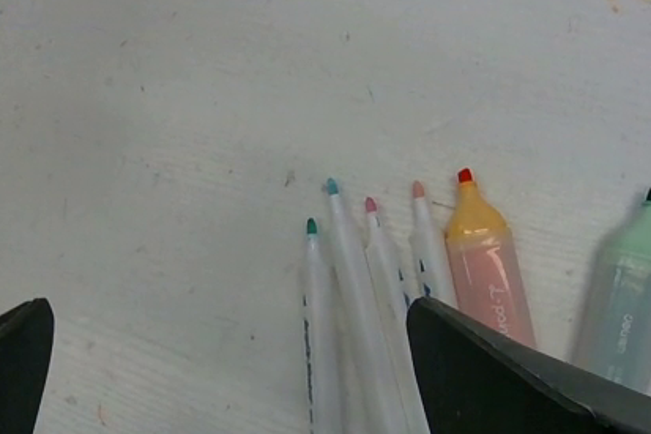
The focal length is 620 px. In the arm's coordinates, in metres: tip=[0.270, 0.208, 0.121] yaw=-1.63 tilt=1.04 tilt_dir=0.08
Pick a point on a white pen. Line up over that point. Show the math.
White pen: at (371, 352)
Where the gripper would land: (294, 299)
Error right in the image ≈ 0.030 m
Error up in the image ≈ -0.021 m
Image right, in the arm's axes = (cos(yaw), sin(yaw)) = (cos(-1.63), sin(-1.63)) = (-0.059, -0.998)
Image up, in the arm's axes = (-sin(yaw), cos(yaw)) = (0.998, -0.059)
Move = error right * image right + error up * image up = 0.030 * (-0.059, -0.998) + (-0.021) * (0.998, -0.059) = (-0.023, -0.029) m
Target = tip + move = (0.270, 0.208) + (-0.023, -0.029) = (0.247, 0.179) m
Distance to move = sqrt((-0.023)^2 + (-0.029)^2) = 0.037 m
Lined up already (within 0.02 m)? 0.037 >= 0.02, so no
